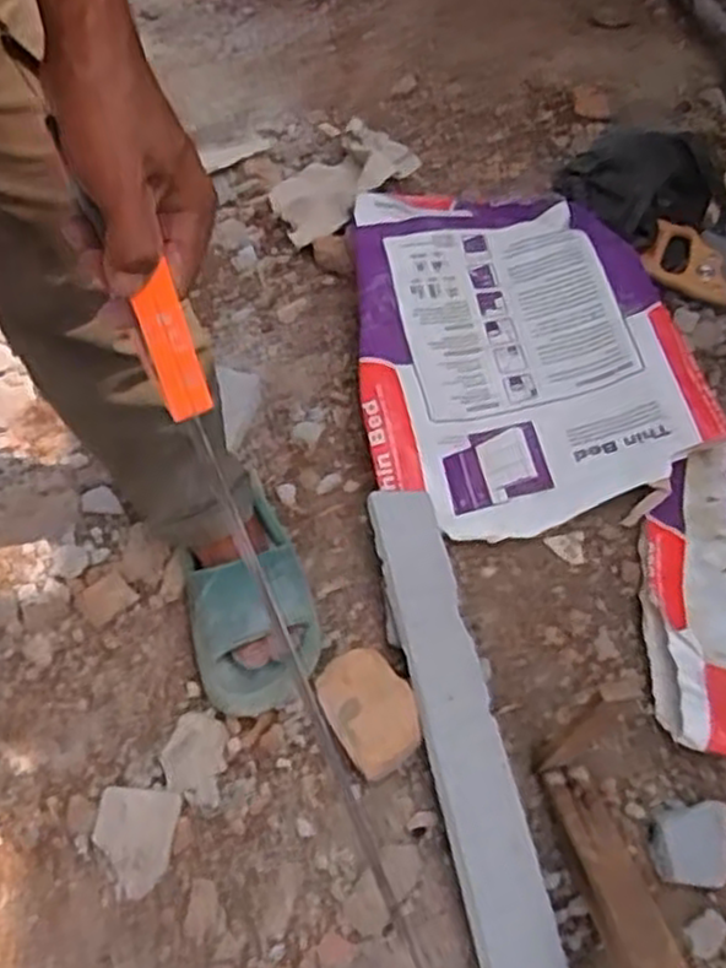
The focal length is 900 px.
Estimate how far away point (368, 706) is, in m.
0.875
